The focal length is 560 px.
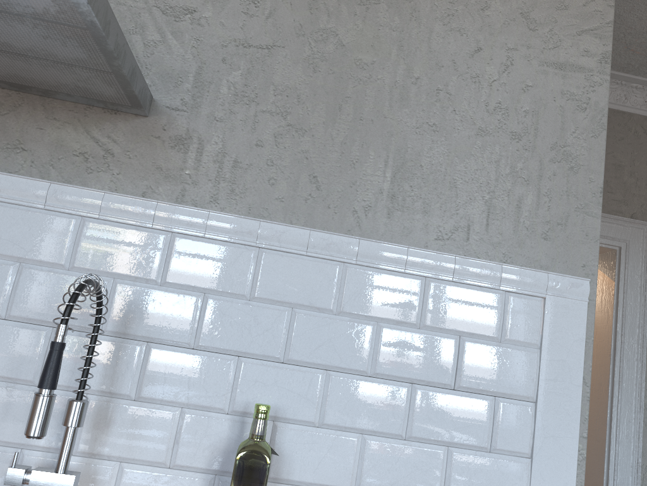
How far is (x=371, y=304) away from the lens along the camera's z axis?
124 cm

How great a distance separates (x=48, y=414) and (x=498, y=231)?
3.30ft

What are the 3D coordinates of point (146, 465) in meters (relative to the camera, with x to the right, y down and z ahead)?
(-0.41, 0.45, 1.13)

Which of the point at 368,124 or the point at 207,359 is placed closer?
the point at 207,359

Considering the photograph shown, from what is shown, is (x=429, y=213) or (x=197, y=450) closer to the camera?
(x=197, y=450)

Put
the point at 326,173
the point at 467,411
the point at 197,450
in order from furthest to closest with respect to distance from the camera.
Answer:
the point at 326,173 → the point at 467,411 → the point at 197,450

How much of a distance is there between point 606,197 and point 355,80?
2.78m

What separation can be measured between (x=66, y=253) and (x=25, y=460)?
41 centimetres

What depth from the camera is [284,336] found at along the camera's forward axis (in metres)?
1.20

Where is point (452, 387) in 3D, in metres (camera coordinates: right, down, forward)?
(0.23, 0.32, 1.24)

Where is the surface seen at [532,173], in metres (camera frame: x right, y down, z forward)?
(0.46, -0.17, 1.40)

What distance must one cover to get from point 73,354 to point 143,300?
17 cm

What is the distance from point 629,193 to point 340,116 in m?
2.94

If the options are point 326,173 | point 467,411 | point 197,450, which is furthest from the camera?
point 326,173

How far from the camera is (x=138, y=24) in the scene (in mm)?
1334

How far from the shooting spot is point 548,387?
1.26m

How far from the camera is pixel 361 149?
4.43ft

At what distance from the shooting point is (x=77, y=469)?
3.62ft

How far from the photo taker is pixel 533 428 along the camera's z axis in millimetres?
1244

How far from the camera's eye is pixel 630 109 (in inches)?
148

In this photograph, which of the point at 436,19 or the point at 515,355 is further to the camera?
the point at 436,19

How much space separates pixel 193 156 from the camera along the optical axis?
1292mm

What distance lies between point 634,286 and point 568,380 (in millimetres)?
2578
